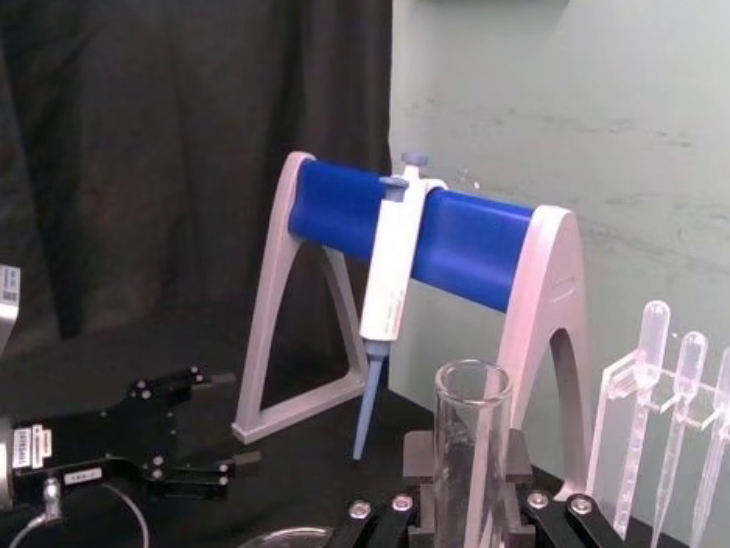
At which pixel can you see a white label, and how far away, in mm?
(72, 477), 410 mm

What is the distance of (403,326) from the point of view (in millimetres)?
1101

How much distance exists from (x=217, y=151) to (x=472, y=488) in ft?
2.596

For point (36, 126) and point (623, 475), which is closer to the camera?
point (623, 475)

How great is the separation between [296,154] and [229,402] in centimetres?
28.3

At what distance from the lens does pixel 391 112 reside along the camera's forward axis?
98.7 cm

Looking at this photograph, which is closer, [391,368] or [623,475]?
[623,475]

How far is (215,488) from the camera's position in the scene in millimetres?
427

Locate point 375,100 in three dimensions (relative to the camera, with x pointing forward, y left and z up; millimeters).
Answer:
(926, -18, 264)

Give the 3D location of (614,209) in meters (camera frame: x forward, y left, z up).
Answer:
(0.751, -0.316, 0.082)

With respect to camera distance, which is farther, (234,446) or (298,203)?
(234,446)

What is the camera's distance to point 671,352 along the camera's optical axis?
28.95 inches

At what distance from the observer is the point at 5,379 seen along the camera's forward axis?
73.1 cm

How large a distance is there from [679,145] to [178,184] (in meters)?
0.643

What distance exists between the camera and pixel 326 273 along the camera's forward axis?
0.643m

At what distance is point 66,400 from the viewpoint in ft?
2.257

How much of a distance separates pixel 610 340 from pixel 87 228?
69.5 centimetres

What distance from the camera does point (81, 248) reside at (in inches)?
31.81
